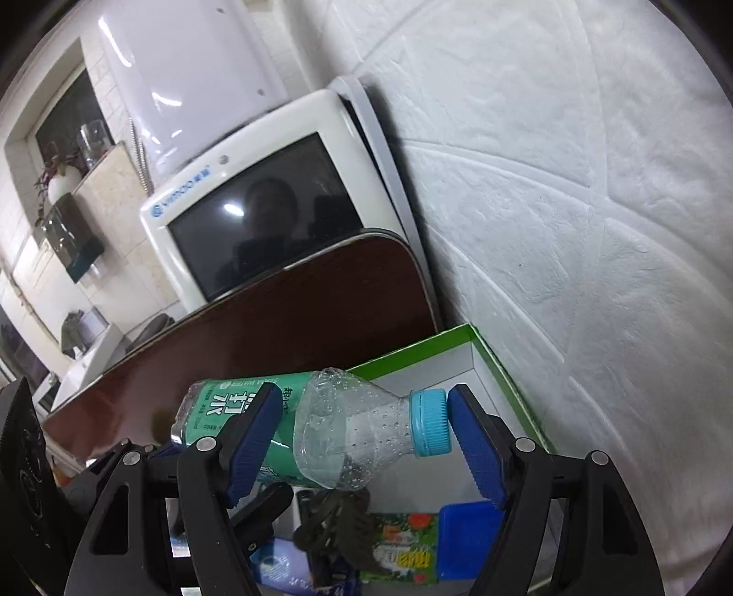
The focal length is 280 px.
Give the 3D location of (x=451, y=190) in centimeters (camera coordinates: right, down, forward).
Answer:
(5.1, -7.3, 15.1)

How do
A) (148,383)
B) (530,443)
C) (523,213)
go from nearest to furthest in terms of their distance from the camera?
1. (530,443)
2. (523,213)
3. (148,383)

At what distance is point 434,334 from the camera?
0.832 feet

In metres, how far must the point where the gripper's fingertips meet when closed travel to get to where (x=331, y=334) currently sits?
0.110

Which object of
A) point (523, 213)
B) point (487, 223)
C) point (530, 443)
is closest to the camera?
point (530, 443)

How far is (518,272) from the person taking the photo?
0.119 metres

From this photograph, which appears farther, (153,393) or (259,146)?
(153,393)

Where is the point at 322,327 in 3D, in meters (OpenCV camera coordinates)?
(-0.035, 0.011, 0.228)

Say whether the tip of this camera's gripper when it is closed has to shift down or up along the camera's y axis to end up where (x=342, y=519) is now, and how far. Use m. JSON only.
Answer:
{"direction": "down", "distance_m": 0.105}

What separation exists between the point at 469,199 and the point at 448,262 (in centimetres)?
9.2

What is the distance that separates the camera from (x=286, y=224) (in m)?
0.222

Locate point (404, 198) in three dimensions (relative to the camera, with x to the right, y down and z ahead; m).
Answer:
(0.032, -0.095, 0.216)

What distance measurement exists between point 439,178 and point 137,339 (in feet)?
2.436

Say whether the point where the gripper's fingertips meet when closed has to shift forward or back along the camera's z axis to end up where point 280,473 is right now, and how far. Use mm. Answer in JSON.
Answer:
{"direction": "back", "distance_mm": 24}

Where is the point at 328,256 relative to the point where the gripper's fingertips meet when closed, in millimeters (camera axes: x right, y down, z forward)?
(-27, -78, 65)

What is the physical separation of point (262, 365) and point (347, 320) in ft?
0.294

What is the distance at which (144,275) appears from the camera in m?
0.661

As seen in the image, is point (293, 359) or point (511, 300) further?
point (293, 359)

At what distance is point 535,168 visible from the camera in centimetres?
7.3

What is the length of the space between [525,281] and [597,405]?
2.58 inches

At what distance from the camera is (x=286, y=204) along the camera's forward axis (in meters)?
0.216

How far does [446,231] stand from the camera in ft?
0.640

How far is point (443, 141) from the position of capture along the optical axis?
0.418 ft

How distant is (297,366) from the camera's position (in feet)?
0.817

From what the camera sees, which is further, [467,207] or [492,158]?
[467,207]

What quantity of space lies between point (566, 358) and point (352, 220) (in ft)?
0.617

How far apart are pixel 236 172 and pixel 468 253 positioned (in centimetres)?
19.4
